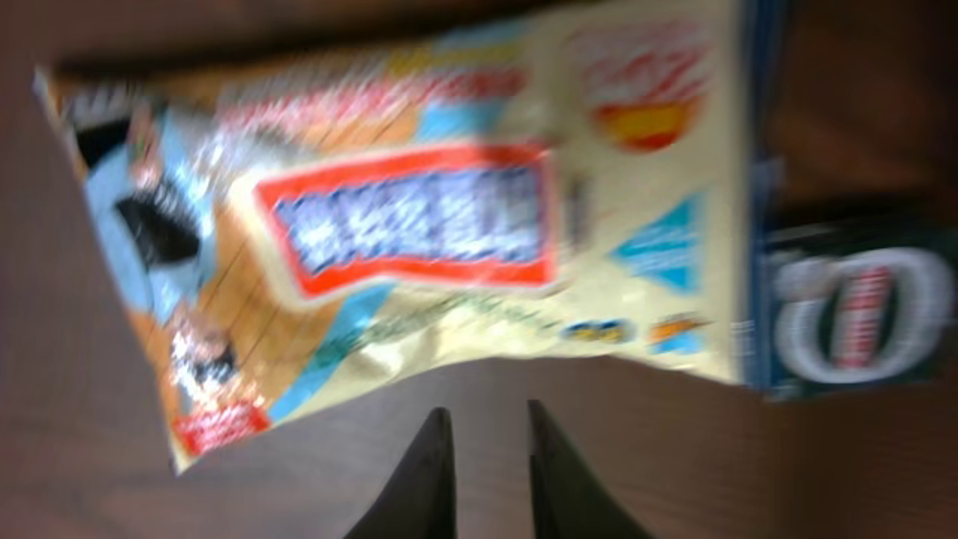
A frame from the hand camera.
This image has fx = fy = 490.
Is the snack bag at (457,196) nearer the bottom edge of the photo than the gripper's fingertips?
no

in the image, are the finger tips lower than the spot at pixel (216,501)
no

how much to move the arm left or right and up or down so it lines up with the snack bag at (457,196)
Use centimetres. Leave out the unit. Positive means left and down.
(0.6, -2.6)

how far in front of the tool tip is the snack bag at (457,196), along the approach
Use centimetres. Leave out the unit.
8.3

